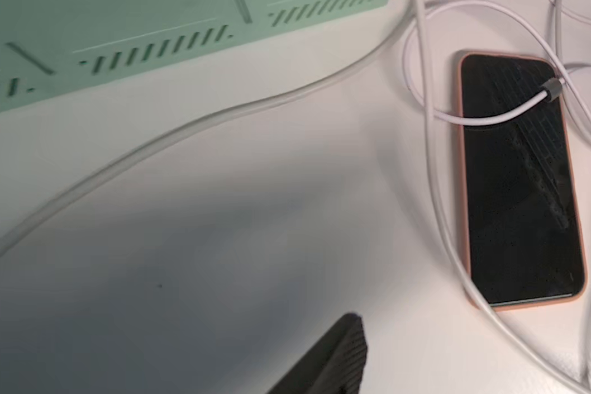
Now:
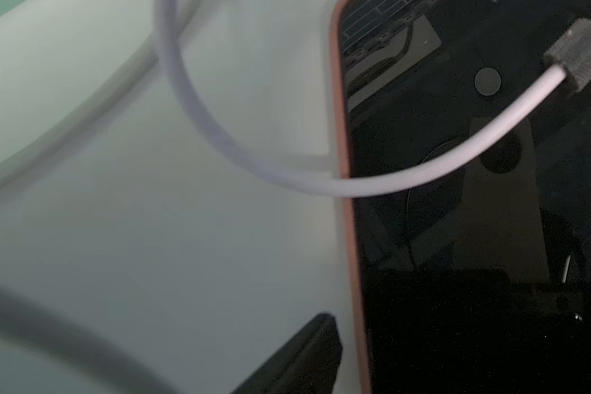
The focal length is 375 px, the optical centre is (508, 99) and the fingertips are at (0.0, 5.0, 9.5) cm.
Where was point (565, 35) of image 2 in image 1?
[547, 81]
